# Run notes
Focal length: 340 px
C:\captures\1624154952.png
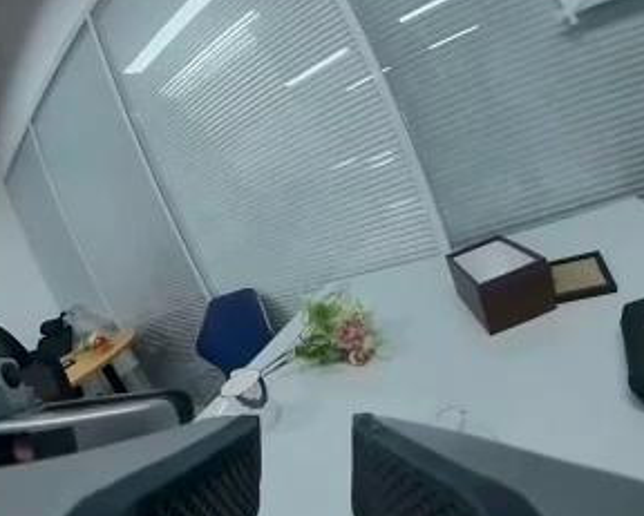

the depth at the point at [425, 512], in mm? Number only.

70

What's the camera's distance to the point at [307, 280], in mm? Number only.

1295

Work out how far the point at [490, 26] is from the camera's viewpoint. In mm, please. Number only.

755

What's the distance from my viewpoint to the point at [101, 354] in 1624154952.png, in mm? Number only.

1616

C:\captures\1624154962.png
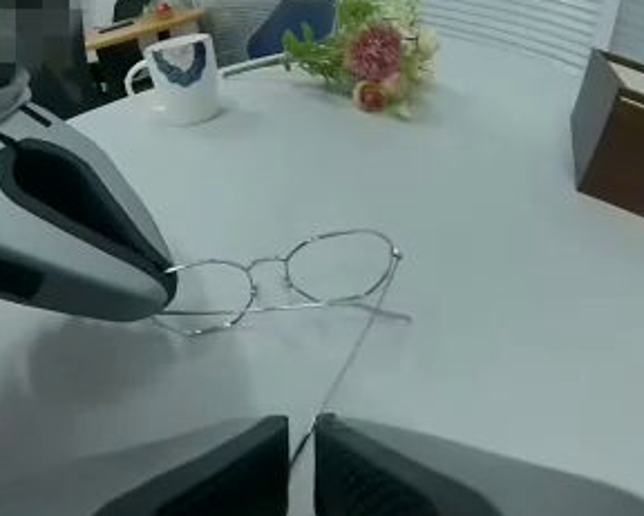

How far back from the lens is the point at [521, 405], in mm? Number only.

141

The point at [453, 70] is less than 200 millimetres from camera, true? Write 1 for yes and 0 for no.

0

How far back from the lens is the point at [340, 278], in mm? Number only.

200

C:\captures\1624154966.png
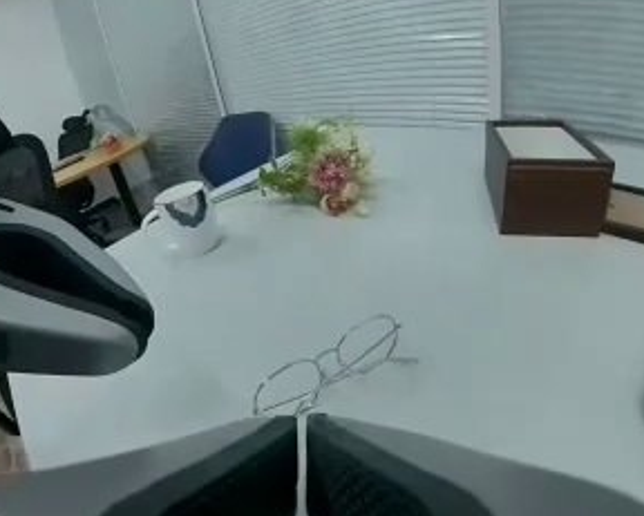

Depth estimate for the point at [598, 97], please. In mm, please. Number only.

591

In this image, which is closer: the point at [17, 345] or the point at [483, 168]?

point at [17, 345]

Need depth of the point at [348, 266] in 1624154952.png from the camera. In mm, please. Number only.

1198

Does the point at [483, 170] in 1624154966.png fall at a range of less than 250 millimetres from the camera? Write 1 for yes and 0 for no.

0

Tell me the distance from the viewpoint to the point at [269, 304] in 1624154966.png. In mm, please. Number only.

359

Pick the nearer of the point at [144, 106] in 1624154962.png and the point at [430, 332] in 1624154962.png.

point at [430, 332] in 1624154962.png

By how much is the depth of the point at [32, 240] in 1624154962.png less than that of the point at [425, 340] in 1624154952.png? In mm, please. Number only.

528

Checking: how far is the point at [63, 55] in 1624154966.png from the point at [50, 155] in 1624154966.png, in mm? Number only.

945

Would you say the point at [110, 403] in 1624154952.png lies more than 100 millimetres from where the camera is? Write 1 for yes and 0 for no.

1

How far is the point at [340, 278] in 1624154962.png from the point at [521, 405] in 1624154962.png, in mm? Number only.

117

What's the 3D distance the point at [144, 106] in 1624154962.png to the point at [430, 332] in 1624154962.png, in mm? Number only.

495

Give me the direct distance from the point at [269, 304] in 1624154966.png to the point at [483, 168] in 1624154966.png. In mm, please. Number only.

470

